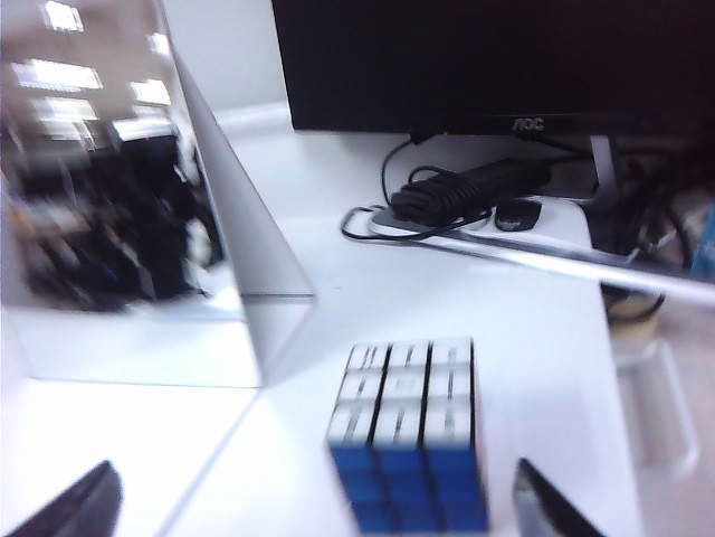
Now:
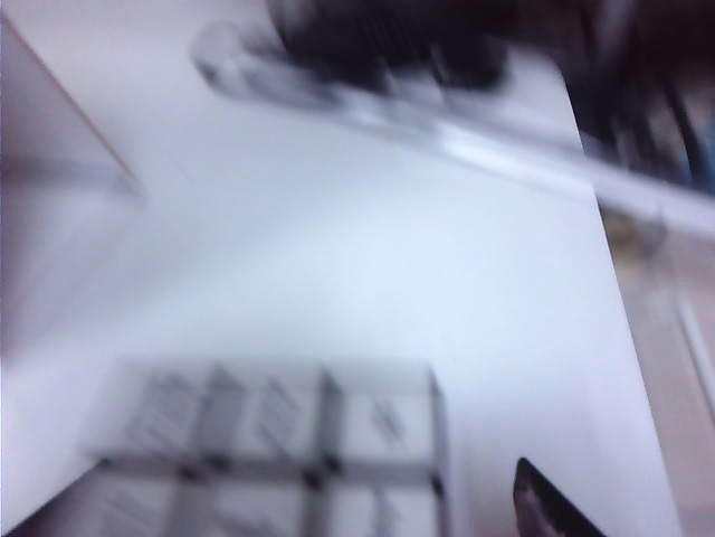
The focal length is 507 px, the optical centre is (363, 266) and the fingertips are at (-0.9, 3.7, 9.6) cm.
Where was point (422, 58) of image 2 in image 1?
[487, 215]
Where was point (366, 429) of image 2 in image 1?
[444, 355]
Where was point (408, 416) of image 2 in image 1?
[459, 350]
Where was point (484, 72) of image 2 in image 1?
[529, 220]
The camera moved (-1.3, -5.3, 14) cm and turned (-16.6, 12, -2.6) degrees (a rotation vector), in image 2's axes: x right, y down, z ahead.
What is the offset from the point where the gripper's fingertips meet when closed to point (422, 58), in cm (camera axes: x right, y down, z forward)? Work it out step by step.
Same point in image 1: (487, 215)
Lens distortion: small
With the camera's turn undone = (487, 215) rotated by (16.6, -12, 2.6) degrees = (388, 65)
Parallax in x = 388 − 422 = -34 px
Pixels from centre = 388 − 363 = 25 px
Depth = (focal length × move right − pixels from centre × move ahead) / parallax = (507 × (-1.3) − 25 × 14) / (-34) = (-659.1 − 350) / (-34) = -1009.1 / (-34) = 29.7 cm
Right of the camera = (x − centre x) × depth / focal length = (422 − 363) × 29.7 / 507 = 3.5 cm
Down from the camera = (y − centre y) × depth / focal length = (58 − 266) × 29.7 / 507 = -12.2 cm
Offset = (right, down, depth) − fingertips = (3.5, -12.2, 29.7) − (-0.9, 3.7, 9.6) = (4.4, -15.9, 20.1) cm
Would the fingertips close on that exact spot? no
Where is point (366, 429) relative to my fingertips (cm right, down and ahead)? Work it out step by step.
Same point in image 1: (444, 355)
Lens distortion: small
With the camera's turn undone = (444, 355) rotated by (16.6, -12, 2.6) degrees = (335, 207)
Parallax in y = 207 − 429 = -222 px
Pixels from centre = 207 − 266 = -59 px
Depth = (focal length × move down − pixels from centre × move ahead) / parallax = (507 × (-5.3) − (-59) × 14) / (-222) = (-2687.1 − (-826)) / (-222) = -1861.1 / (-222) = 8.4 cm
Right of the camera = (x − centre x) × depth / focal length = (366 − 363) × 8.4 / 507 = 0.0 cm
Down from the camera = (y − centre y) × depth / focal length = (429 − 266) × 8.4 / 507 = 2.7 cm
Offset = (right, down, depth) − fingertips = (0.0, 2.7, 8.4) − (-0.9, 3.7, 9.6) = (0.9, -1.0, -1.2) cm
Would the fingertips close on that exact spot? maybe
